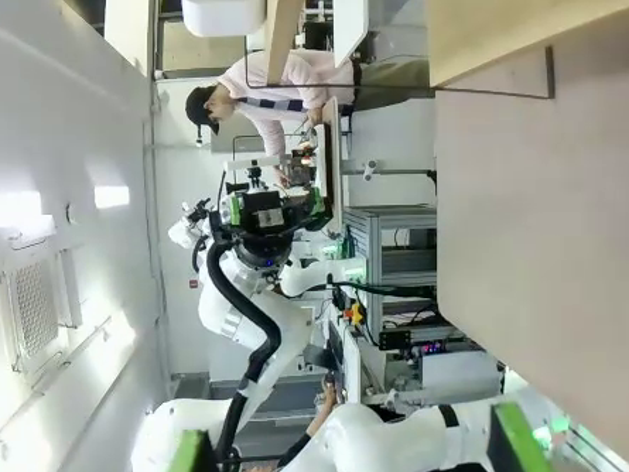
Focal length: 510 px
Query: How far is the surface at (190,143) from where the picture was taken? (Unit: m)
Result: The surface at (190,143) sits about 5.71 m away.
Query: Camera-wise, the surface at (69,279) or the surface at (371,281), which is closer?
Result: Should be the surface at (371,281).
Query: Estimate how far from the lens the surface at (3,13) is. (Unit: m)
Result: The surface at (3,13) sits about 2.35 m away.
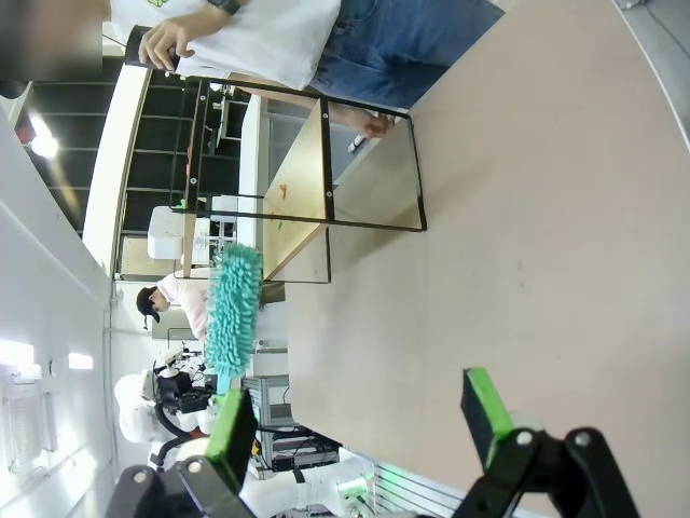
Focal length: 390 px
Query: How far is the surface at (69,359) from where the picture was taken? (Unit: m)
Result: The surface at (69,359) sits about 3.42 m away.
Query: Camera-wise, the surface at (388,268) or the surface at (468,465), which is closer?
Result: Should be the surface at (468,465).
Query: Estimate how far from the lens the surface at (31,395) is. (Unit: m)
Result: The surface at (31,395) sits about 2.36 m away.
